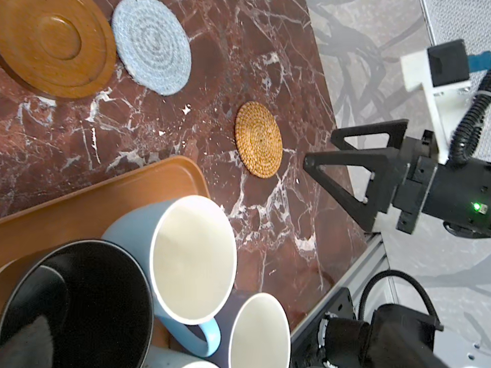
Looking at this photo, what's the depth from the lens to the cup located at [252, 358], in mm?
About 326mm.

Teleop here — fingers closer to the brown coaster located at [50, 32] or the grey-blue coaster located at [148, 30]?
The brown coaster.

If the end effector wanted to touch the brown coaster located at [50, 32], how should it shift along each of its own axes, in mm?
141mm left, 39mm up and 256mm forward.

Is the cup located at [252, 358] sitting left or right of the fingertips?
Right.

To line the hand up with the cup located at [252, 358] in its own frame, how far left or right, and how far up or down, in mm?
41mm right and 225mm down.

